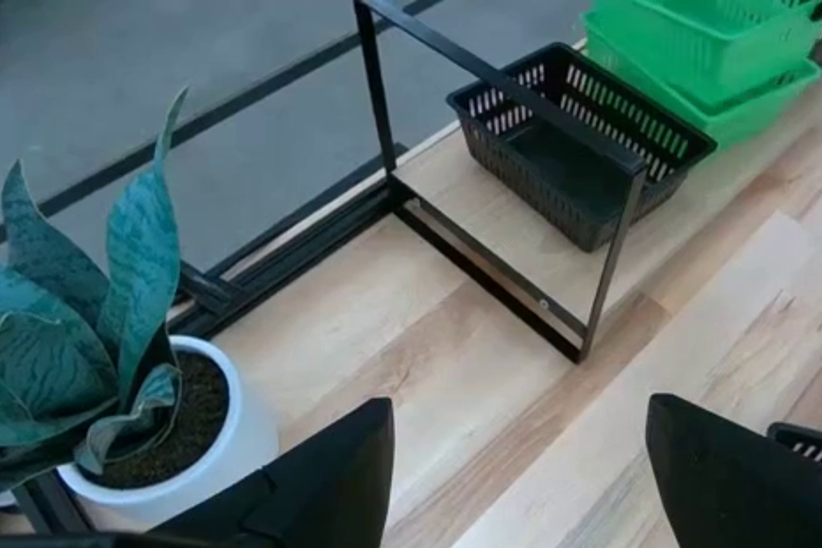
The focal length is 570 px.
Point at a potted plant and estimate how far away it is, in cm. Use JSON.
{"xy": [48, 376], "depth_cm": 22.2}
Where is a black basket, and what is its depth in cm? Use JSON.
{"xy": [628, 117], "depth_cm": 41.7}
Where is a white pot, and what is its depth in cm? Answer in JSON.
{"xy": [244, 448], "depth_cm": 31.6}
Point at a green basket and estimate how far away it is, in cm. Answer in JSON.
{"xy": [731, 120], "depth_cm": 39.5}
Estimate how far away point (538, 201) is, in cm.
40.8
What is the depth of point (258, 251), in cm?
44.9
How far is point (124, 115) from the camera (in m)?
1.870
